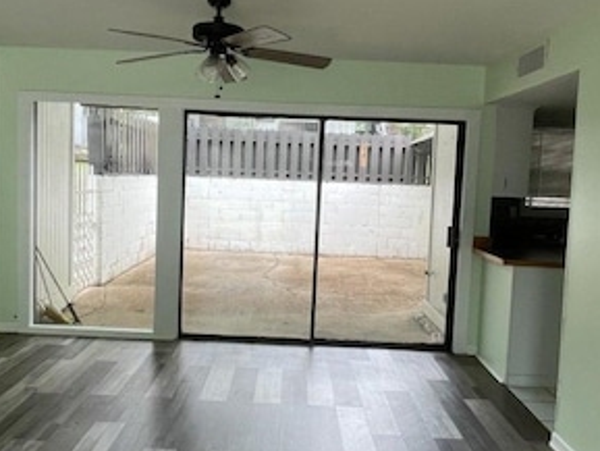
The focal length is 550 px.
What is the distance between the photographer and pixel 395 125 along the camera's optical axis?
549 cm

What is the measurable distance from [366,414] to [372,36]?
8.05 feet

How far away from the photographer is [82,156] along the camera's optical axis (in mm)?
5469

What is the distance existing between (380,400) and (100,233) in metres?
3.81

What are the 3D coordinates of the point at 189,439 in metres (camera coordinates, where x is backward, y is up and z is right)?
(-2.97, -1.15, -0.60)

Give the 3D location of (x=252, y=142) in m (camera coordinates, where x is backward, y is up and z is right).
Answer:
(-5.18, 0.80, -0.47)

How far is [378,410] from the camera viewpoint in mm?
3471

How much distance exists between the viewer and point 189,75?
14.6 ft

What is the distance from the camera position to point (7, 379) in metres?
3.69

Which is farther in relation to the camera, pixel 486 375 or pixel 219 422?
pixel 486 375

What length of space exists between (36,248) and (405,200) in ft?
12.8

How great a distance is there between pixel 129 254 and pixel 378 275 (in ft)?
10.6

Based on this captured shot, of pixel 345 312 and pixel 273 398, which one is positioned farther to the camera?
pixel 345 312

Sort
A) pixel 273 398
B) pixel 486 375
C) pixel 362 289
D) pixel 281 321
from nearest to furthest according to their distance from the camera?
pixel 273 398, pixel 486 375, pixel 281 321, pixel 362 289

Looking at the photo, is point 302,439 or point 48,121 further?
point 48,121

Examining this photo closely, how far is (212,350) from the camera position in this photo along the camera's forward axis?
4.48m

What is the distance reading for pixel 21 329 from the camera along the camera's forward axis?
4690 mm

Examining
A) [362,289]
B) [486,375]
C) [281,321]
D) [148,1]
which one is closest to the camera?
[148,1]

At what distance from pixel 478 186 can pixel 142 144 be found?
11.6 ft

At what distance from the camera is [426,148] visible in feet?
18.2

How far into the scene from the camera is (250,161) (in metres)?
5.25

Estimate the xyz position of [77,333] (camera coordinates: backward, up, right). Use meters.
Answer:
(-4.69, -0.92, -1.92)

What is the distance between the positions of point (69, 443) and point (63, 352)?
5.13 feet
